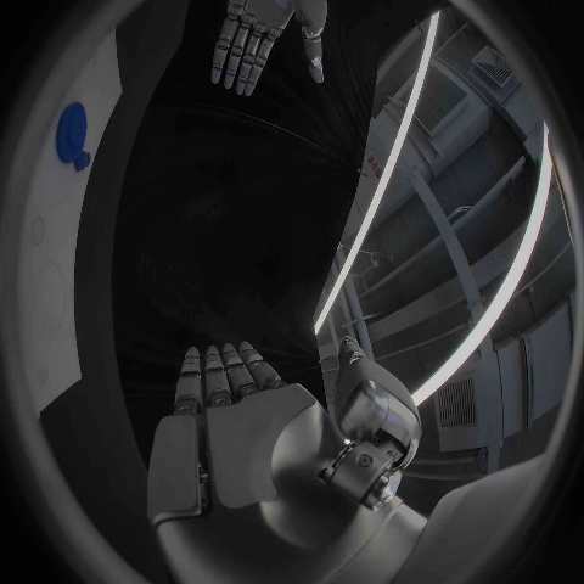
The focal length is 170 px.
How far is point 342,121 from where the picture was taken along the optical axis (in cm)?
81.2

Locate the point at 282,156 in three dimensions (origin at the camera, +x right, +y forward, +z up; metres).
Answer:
(-0.021, 0.724, 0.546)

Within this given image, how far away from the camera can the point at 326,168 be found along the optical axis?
0.89m

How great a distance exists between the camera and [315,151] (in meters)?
0.82

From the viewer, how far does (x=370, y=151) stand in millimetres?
2188

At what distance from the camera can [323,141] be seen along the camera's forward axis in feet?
2.69

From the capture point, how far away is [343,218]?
1091 mm

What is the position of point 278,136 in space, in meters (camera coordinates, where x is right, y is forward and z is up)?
(-0.045, 0.677, 0.612)

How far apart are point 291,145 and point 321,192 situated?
0.991 ft

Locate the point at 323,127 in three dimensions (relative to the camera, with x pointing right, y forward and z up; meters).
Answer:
(0.214, 0.778, 0.782)

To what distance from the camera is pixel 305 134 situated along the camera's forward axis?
754 millimetres

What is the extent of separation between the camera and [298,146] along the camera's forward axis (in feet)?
2.48

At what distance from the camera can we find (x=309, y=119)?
72.7 cm
